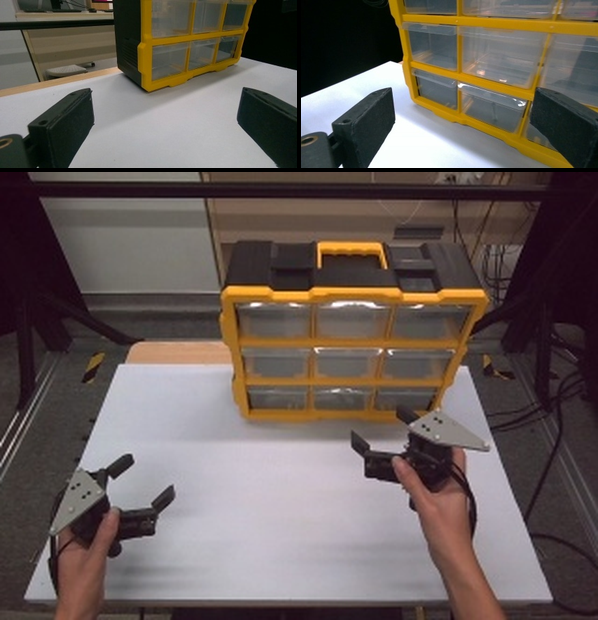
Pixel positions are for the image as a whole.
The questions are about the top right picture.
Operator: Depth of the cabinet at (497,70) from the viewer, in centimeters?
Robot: 23.3cm
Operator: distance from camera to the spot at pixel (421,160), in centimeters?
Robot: 25.9cm
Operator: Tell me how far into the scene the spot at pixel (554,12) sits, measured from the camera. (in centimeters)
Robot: 16.6cm
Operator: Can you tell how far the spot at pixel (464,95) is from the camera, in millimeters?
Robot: 294mm
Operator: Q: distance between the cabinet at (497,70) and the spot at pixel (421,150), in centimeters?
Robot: 19.4cm
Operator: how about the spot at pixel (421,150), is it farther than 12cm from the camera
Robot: yes
